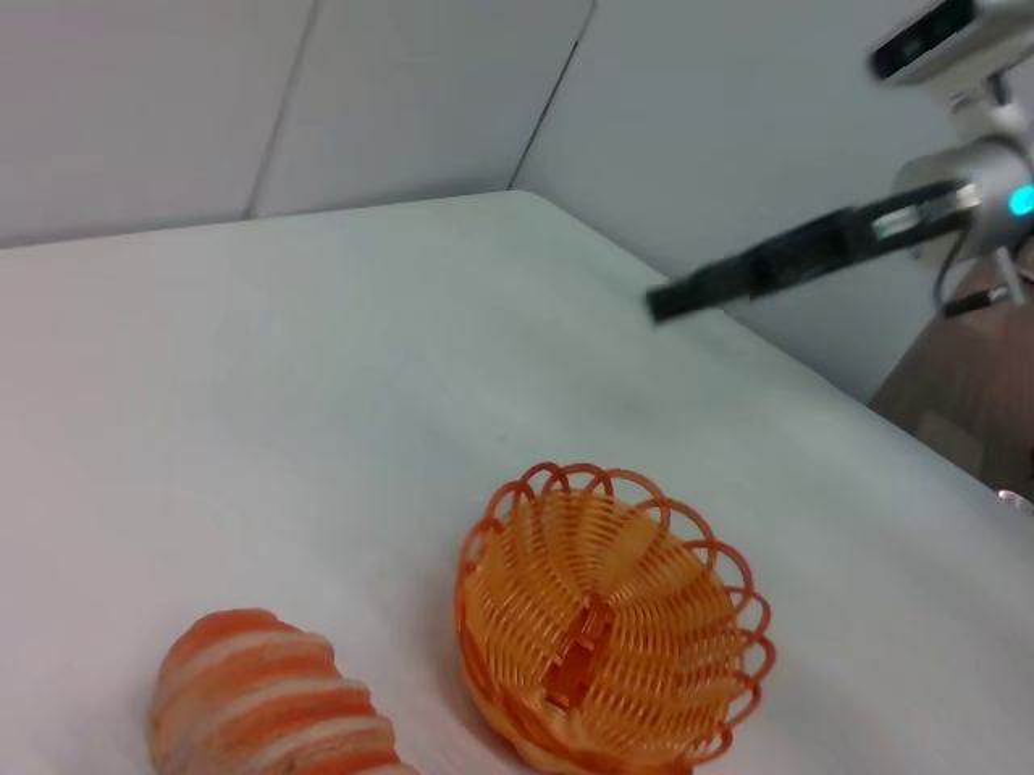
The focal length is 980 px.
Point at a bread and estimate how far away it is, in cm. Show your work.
Pixel: (269, 704)
Edge pixels: (154, 691), (369, 691)
Size in pixels = 369 − 154 = 215 px
Real size ≈ 6.0 cm
Distance = focal length × real size / size in pixels = 980 × 6.0 / 215 = 27.3 cm
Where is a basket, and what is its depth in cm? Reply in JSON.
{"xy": [666, 594], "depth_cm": 42.8}
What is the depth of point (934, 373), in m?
2.749
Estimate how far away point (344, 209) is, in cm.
71.4
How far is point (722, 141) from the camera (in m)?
0.849
